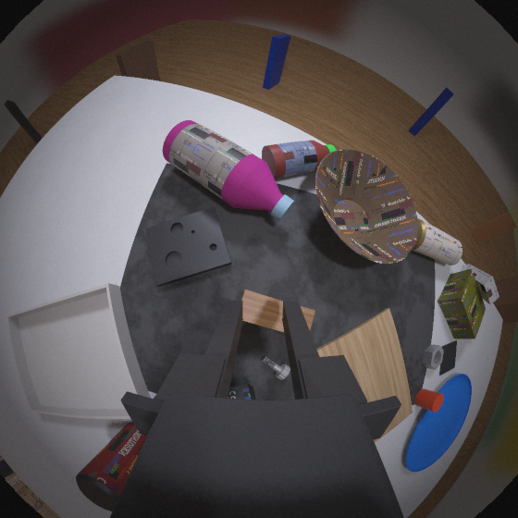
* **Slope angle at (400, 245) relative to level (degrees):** 50
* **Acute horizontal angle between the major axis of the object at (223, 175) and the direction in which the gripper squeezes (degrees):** 36
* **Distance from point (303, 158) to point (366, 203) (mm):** 124
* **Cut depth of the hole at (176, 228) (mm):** 6
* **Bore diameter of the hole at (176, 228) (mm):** 17
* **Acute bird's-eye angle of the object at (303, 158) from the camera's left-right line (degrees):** 20
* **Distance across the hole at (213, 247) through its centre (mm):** 9
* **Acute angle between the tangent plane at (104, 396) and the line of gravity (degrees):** 90
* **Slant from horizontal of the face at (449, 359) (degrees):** 0
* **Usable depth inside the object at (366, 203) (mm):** 60
